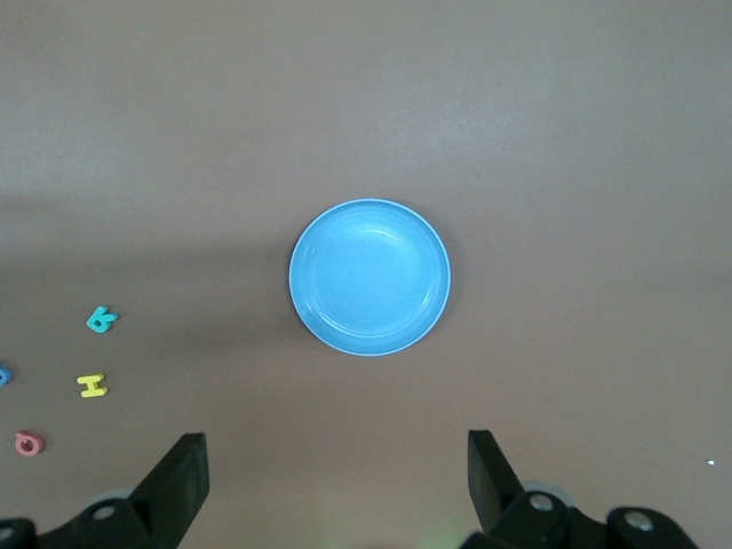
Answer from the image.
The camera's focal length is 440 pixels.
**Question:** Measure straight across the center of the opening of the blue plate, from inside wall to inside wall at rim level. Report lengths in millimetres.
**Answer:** 186

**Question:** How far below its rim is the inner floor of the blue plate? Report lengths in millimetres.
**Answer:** 19

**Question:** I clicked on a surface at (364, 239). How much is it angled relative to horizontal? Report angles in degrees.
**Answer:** 0

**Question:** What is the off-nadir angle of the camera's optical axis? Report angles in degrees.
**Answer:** 12

